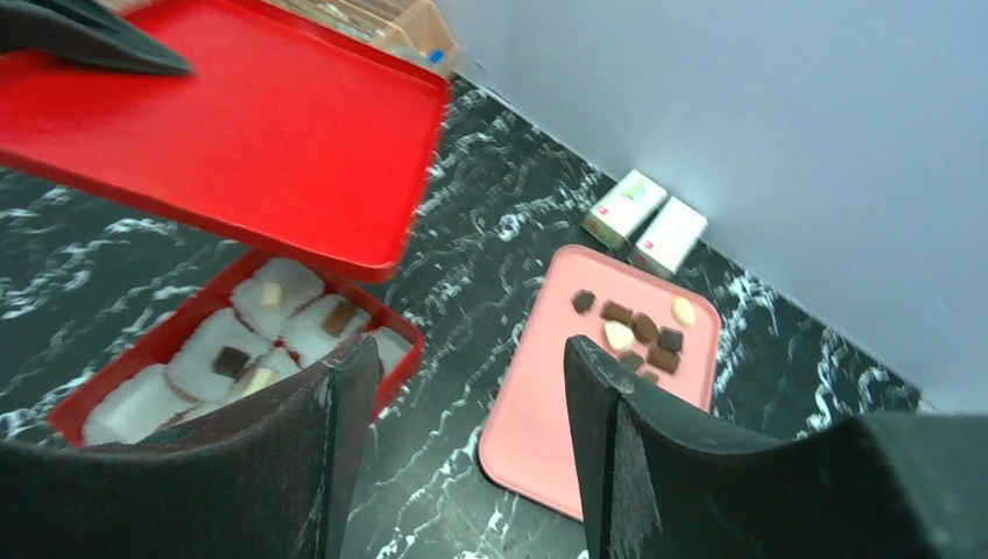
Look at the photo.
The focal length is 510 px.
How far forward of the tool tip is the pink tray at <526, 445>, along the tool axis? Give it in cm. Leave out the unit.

12.1

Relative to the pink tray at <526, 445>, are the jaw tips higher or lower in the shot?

Higher.

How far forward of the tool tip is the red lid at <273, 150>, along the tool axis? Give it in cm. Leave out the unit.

15.4

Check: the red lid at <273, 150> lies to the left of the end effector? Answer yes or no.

Yes.

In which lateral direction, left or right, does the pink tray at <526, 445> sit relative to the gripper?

right

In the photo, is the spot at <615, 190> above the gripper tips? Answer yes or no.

Yes.

